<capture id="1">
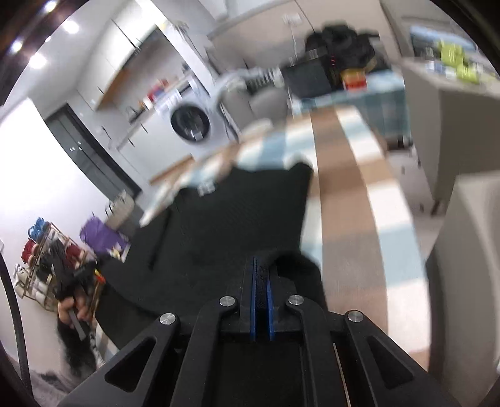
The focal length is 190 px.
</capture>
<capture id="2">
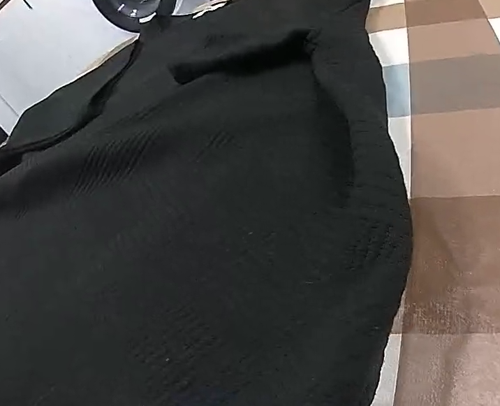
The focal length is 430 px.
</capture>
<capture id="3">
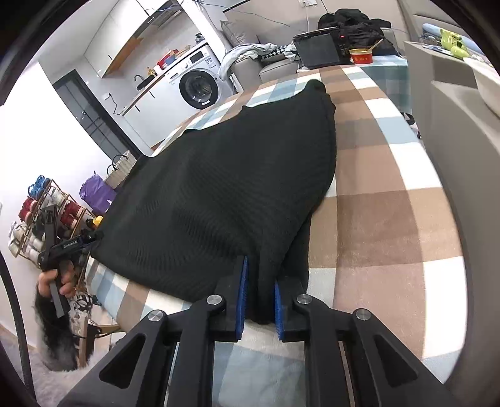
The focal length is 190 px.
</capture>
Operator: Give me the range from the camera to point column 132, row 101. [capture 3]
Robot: Approx. 215.0 centimeters.
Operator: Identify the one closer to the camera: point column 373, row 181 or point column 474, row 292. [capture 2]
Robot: Point column 474, row 292.
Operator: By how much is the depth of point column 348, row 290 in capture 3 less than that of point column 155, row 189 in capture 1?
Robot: 274.2 centimeters.
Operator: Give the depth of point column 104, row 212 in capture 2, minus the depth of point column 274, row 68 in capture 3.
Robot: -99.7 centimeters.
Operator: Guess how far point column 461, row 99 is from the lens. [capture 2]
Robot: Approx. 23.0 centimeters.
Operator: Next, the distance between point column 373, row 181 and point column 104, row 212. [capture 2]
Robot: Approx. 17.7 centimeters.
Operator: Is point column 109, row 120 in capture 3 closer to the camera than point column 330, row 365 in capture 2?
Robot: Nope.
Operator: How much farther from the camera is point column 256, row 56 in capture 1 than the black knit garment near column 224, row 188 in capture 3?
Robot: 144.8 centimeters.
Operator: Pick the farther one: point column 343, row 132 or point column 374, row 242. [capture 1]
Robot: Point column 343, row 132.
